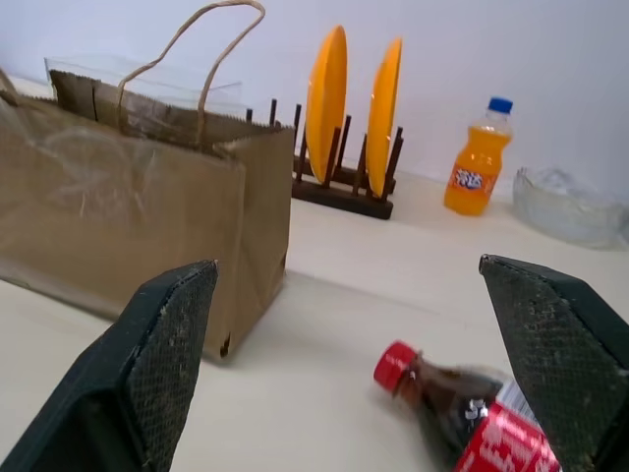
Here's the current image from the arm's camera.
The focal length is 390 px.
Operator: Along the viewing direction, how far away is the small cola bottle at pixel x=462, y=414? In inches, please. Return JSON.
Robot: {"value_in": 7.5}
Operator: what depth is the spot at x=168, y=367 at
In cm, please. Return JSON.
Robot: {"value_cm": 7.1}
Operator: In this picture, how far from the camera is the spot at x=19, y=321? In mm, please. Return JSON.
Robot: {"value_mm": 241}
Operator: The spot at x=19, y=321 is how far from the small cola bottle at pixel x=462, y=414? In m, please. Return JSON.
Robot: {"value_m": 0.266}
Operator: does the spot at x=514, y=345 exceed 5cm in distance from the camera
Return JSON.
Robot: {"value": true}
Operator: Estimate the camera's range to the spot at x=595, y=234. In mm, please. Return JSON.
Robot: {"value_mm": 533}
